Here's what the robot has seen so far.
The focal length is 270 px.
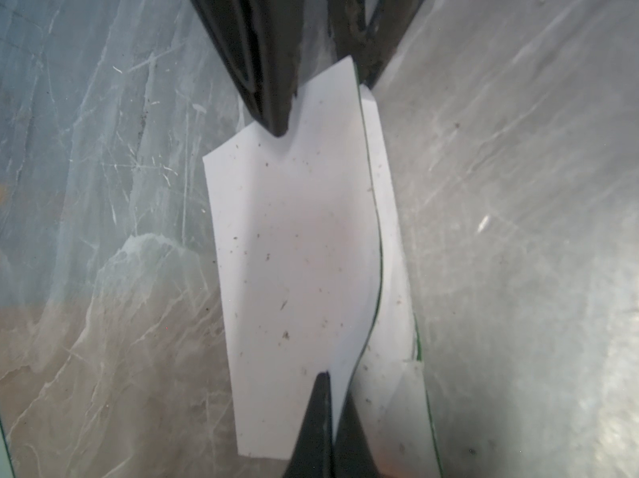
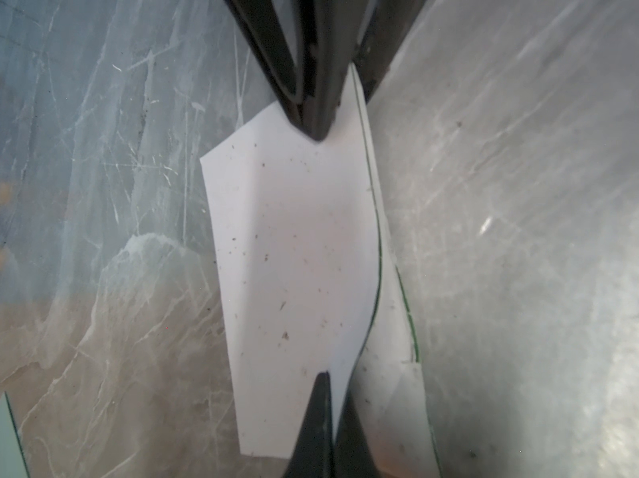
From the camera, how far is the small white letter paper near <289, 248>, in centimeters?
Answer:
10.8 centimetres
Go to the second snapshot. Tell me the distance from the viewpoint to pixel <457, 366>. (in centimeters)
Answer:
8.0 centimetres
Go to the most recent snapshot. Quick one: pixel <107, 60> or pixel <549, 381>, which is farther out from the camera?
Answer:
pixel <107, 60>
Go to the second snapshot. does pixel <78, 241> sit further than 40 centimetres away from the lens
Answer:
no
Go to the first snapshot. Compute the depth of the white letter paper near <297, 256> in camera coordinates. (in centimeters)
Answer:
10.5 centimetres
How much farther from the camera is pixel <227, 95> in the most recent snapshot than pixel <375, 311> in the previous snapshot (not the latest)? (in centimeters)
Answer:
3.6 centimetres
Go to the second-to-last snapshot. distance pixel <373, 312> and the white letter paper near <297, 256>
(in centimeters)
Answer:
3.5 centimetres
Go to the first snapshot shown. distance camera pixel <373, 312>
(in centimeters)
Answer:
9.0 centimetres
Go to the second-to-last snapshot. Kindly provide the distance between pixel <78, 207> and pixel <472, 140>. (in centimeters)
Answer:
23.3 centimetres
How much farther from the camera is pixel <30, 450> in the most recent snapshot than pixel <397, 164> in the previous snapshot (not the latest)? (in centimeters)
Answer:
12.3 centimetres
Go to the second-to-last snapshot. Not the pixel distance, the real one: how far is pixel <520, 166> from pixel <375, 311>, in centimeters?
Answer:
6.0 centimetres
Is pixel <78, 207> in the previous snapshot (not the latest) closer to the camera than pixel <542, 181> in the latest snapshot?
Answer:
no
